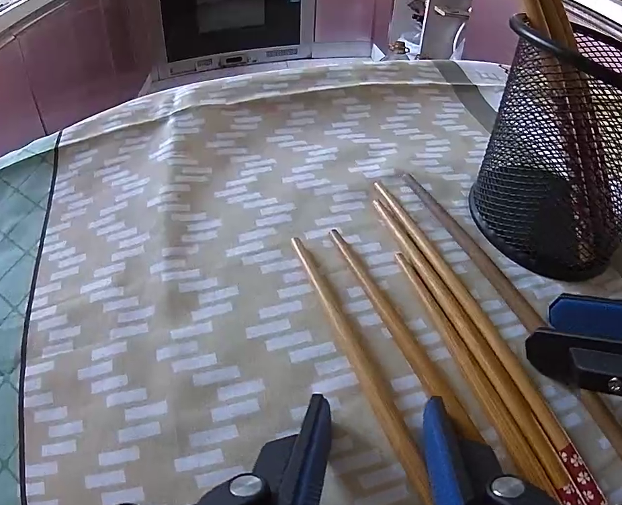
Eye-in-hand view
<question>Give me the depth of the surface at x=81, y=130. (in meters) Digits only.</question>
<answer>0.234</answer>
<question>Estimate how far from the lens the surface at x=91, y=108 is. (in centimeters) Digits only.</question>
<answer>123.3</answer>
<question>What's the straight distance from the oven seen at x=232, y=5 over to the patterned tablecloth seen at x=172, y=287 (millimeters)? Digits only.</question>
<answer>2261</answer>
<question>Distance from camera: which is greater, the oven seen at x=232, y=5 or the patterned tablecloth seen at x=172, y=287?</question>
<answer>oven</answer>
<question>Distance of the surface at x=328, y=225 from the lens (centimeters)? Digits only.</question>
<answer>18.5</answer>
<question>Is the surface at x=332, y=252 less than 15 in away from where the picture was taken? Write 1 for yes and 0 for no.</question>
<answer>1</answer>
